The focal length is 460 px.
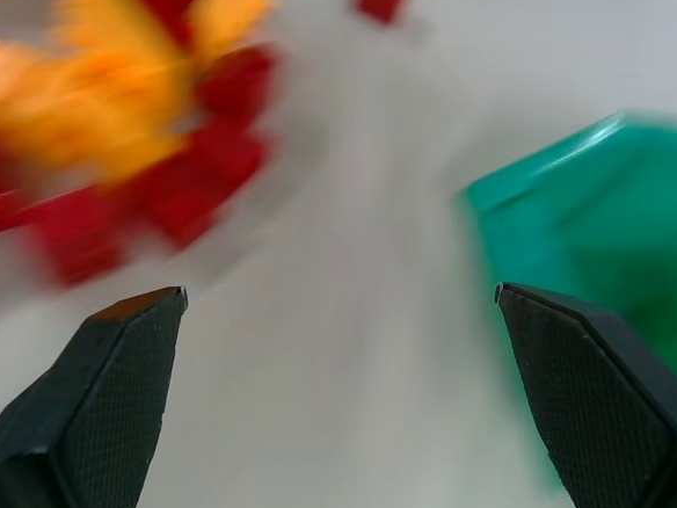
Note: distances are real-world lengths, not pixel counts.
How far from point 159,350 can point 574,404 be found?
0.073 m

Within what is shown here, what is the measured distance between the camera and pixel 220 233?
0.647ft

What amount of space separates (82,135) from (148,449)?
0.130 metres

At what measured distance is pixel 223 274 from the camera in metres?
0.187

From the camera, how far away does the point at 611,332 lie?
0.071 metres

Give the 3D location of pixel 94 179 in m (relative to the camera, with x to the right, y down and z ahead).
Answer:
(-0.094, -0.029, 0.174)

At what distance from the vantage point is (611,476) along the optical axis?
6.5 cm

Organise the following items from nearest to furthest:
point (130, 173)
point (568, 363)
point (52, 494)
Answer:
point (52, 494)
point (568, 363)
point (130, 173)

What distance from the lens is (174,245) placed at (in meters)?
0.177

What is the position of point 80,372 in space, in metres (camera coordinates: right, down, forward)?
(-0.036, 0.017, 0.062)

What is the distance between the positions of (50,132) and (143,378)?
0.128 m

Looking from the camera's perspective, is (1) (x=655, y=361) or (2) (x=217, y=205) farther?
(2) (x=217, y=205)

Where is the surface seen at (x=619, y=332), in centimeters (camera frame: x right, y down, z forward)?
(4.3, 1.2, 7.1)

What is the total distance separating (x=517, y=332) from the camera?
9.7 centimetres

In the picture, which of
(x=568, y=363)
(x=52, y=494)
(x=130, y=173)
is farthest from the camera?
(x=130, y=173)

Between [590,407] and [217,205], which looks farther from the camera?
[217,205]

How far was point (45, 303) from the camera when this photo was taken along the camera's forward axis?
6.34 inches

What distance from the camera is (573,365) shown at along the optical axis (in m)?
0.075

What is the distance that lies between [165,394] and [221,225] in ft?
0.392

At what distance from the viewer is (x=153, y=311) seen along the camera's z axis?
0.082m

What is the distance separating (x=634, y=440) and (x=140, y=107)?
186 millimetres

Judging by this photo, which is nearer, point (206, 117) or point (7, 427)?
point (7, 427)
